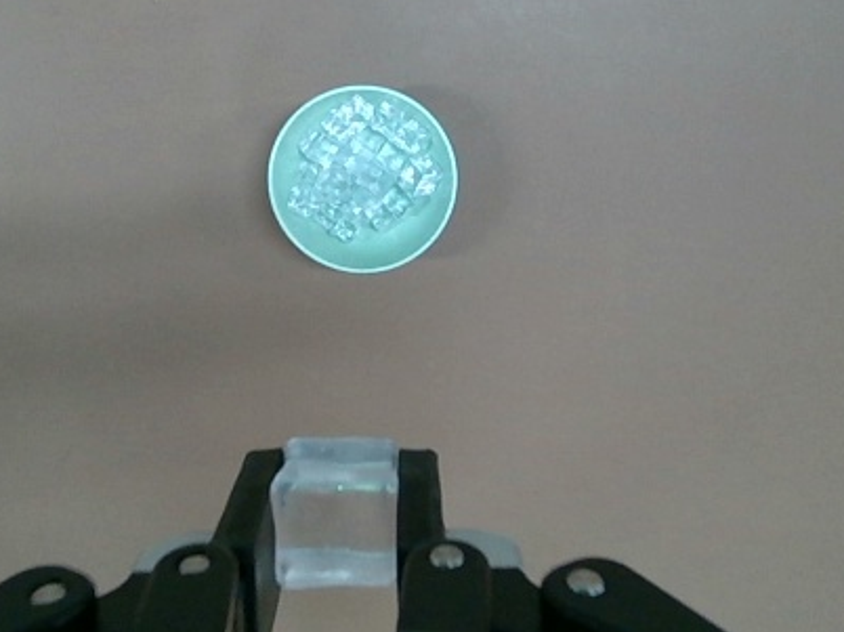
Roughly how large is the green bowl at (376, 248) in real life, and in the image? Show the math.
True span ≈ 13.6 cm
Edge pixels: (267, 178), (456, 178)
Span in pixels = 456 - 267 = 189 px
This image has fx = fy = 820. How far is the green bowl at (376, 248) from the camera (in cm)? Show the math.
Depth = focal length * true span / span in pixels = 820 * 13.6 / 189 = 59.0 cm
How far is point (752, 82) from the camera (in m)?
0.614
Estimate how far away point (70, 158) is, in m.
0.631
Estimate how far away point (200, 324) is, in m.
0.650
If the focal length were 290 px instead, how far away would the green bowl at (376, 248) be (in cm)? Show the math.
Depth = focal length * true span / span in pixels = 290 * 13.6 / 189 = 20.9 cm
